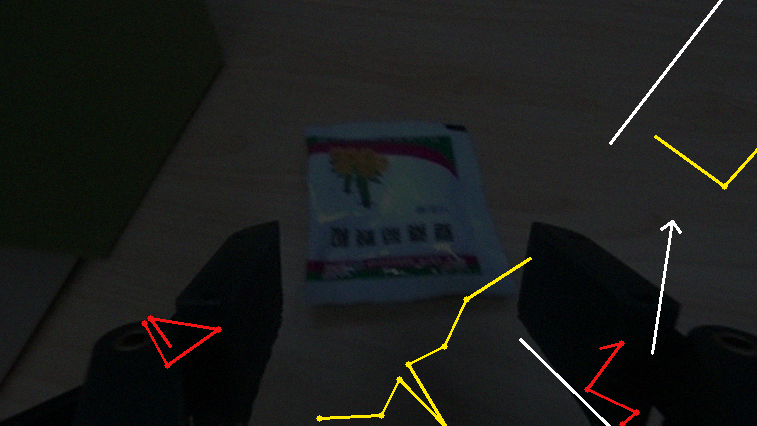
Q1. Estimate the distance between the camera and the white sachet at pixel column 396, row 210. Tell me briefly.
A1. Around 159 mm.

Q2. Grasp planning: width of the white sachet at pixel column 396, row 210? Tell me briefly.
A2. Best guess: 67 mm.

